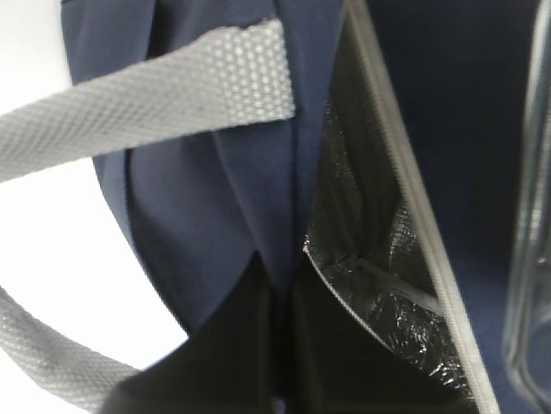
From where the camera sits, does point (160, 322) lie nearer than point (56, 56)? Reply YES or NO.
NO
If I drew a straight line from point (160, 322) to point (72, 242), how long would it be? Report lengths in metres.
approximately 0.080m
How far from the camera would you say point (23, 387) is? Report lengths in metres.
approximately 0.283m
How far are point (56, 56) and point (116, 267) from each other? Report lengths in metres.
approximately 0.136m
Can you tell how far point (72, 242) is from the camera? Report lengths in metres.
approximately 0.276m
